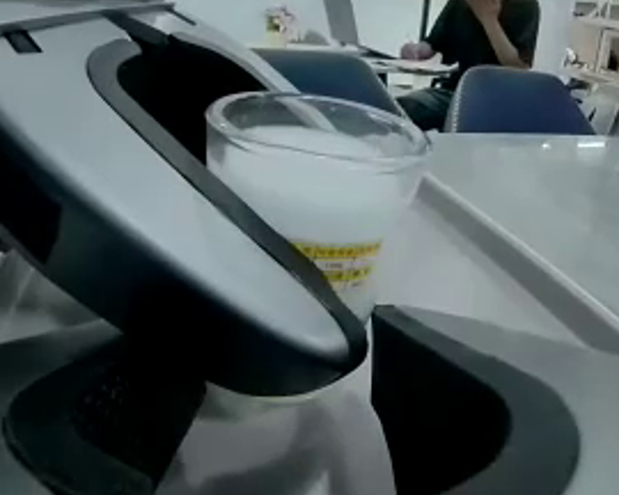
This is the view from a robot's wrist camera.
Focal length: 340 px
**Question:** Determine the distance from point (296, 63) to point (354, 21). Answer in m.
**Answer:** Somewhere around 0.883 m.

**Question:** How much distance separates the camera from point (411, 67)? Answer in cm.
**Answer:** Approximately 105.3 cm.

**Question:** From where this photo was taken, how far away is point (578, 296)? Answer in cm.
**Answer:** Depth: 16.1 cm.

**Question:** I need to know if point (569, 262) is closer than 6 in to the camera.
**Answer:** Nope

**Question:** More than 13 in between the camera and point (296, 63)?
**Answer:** Yep

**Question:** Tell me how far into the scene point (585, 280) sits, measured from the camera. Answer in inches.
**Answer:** 8.2 in or so.

